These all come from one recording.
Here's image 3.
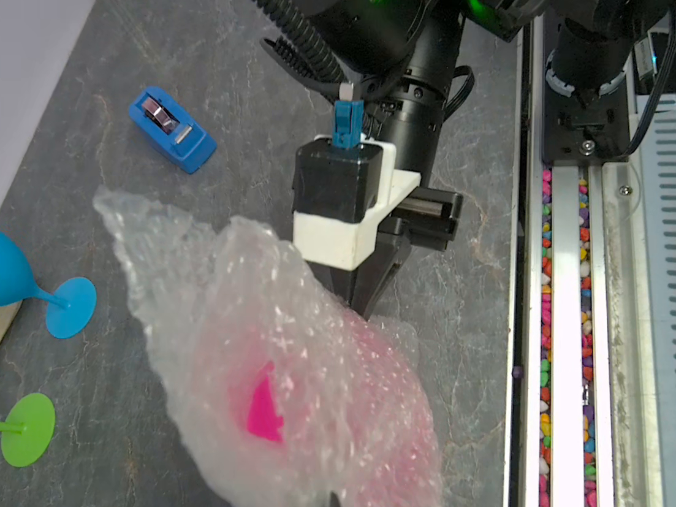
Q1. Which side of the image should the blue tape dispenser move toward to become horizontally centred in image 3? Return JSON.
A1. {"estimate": "right"}

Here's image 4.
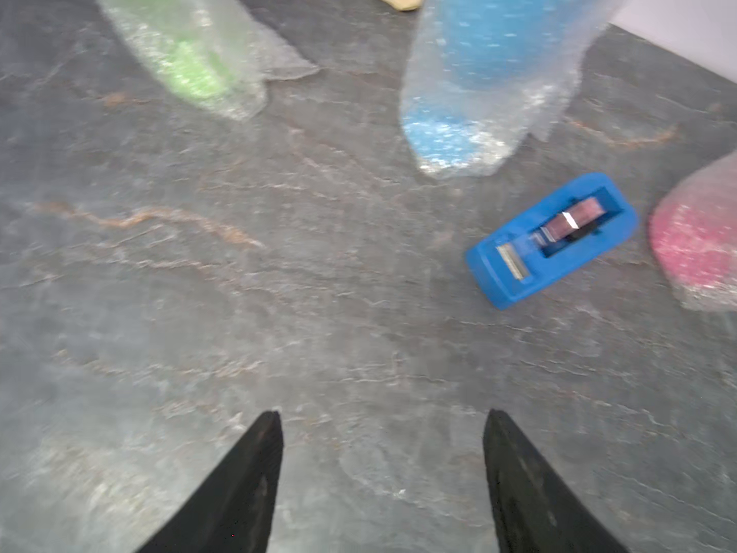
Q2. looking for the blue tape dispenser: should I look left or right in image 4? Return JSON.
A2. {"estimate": "right"}

